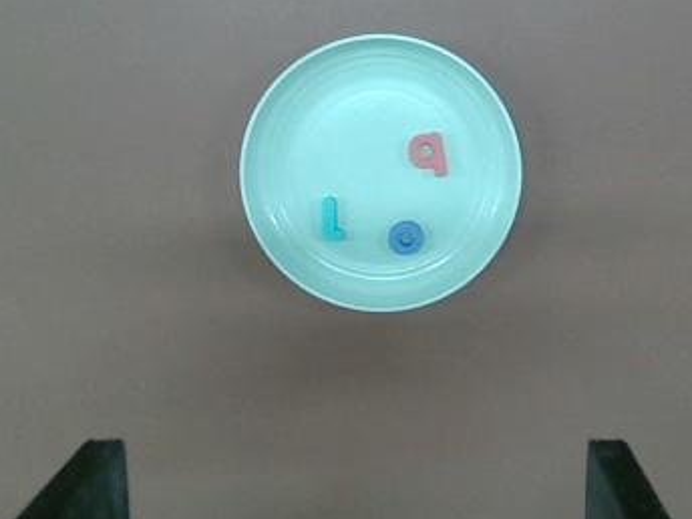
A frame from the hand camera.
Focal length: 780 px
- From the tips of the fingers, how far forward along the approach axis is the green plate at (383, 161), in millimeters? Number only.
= 408
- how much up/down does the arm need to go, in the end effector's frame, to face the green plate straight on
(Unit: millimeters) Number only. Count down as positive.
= -26
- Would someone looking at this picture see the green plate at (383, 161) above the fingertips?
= yes
